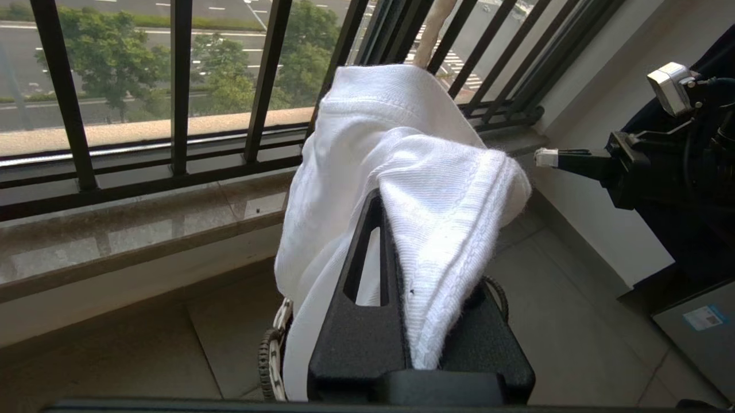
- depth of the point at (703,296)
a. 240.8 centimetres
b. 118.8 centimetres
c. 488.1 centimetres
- b
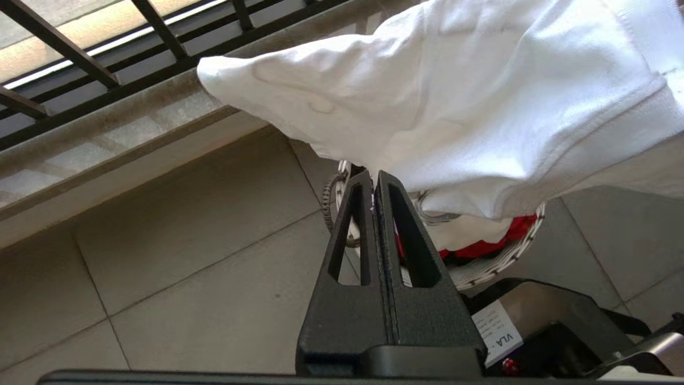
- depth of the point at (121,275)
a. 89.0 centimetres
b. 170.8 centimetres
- a
